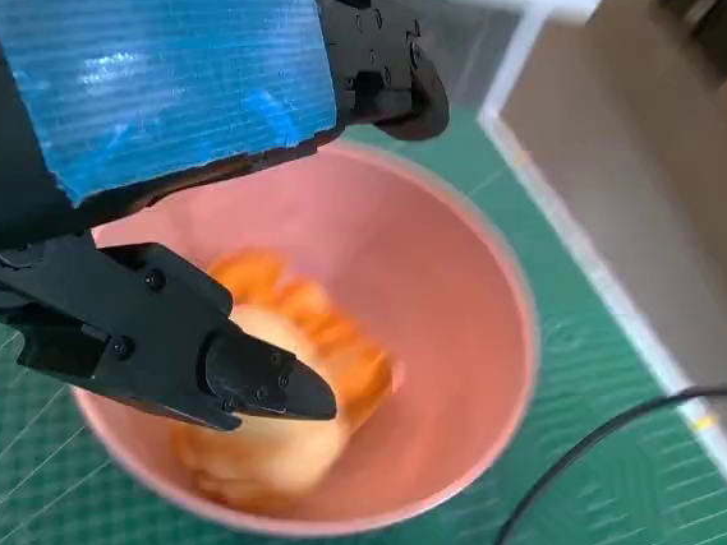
What distance is the spot at pixel (x=705, y=511) from the camera at? (in cm) Just the number.
28.0

What is the Euclidean distance between the spot at pixel (x=705, y=511) and the spot at pixel (x=234, y=453)? (in cm) Just the number.
26.7

What distance separates the spot at pixel (x=432, y=98) from the camera? (in cm) Just the number.
13.6

Has the spot at pixel (x=234, y=453) got more than 30 cm of space between it and the camera? Return a boolean.
false

is the spot at pixel (x=45, y=526) further away than 10 cm from cam
Return a boolean.
true

depth of the spot at pixel (x=26, y=511)
(in cm) Just the number.
21.9

